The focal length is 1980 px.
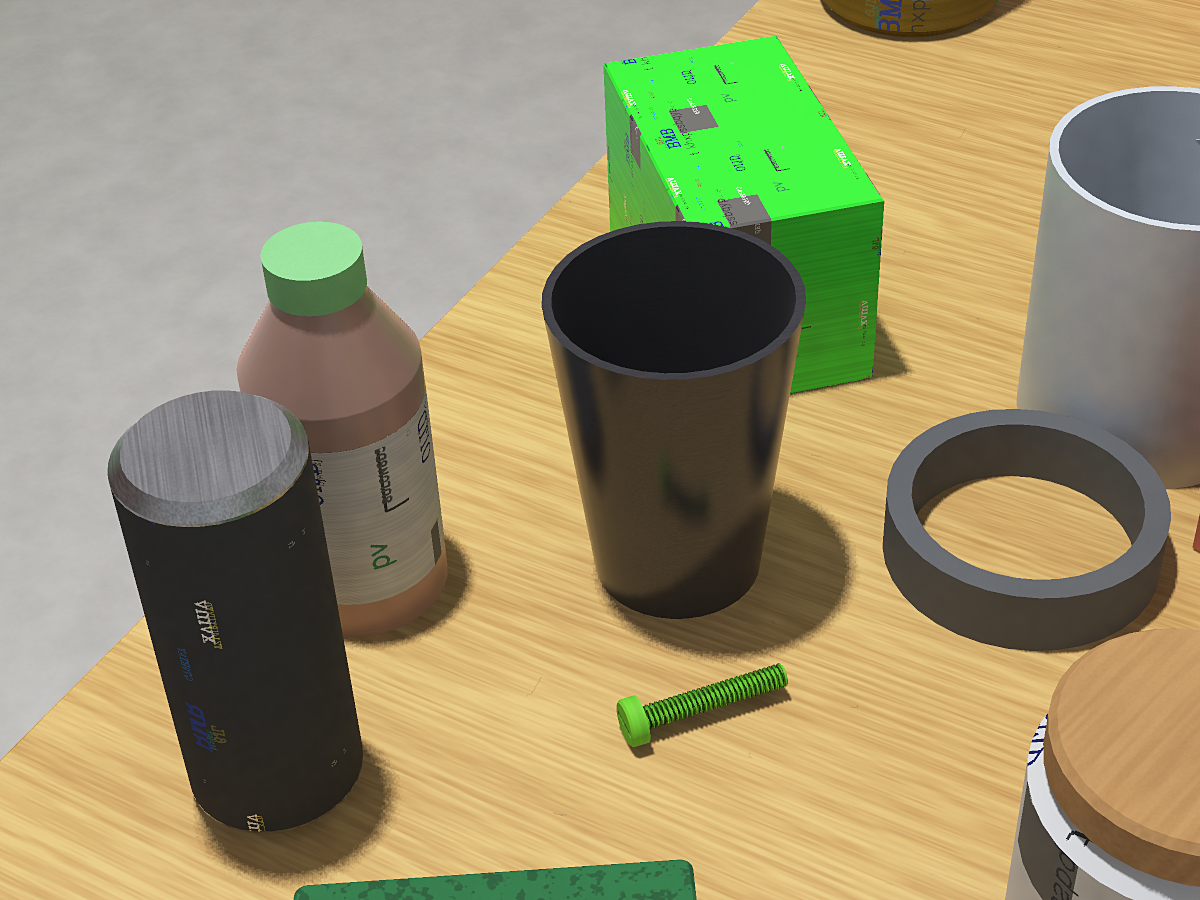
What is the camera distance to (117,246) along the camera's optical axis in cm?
210.1

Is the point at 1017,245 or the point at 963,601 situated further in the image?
the point at 1017,245

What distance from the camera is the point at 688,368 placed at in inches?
25.98

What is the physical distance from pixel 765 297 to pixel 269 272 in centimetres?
15.6

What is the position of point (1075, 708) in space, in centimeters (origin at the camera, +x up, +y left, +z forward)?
(-6.2, -11.5, 47.8)

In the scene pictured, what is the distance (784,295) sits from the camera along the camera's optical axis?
61.5 cm

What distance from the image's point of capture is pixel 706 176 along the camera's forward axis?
0.71 metres

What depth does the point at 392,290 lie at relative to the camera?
2.02 m

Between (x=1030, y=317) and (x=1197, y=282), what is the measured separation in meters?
0.07

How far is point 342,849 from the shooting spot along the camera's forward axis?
23.15 inches

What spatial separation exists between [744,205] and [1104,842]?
298mm

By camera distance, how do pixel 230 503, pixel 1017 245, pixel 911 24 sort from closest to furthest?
pixel 230 503 → pixel 1017 245 → pixel 911 24

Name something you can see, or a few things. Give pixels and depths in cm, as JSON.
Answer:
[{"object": "cup", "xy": [675, 433], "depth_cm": 58.9}, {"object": "bottle", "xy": [353, 422], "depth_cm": 59.5}]

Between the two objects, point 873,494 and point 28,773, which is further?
point 873,494

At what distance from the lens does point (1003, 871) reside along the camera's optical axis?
57.3cm

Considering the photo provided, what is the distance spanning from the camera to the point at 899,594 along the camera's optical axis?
25.94 inches

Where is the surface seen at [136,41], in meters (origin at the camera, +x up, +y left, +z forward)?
(0.501, 0.568, 2.431)

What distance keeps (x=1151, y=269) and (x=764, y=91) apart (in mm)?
179
